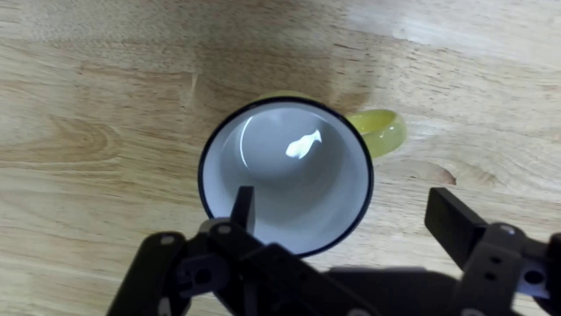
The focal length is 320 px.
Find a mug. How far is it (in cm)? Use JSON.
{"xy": [287, 148], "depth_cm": 25.4}
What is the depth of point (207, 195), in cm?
18.0
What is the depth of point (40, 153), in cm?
26.1
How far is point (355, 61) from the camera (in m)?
0.24
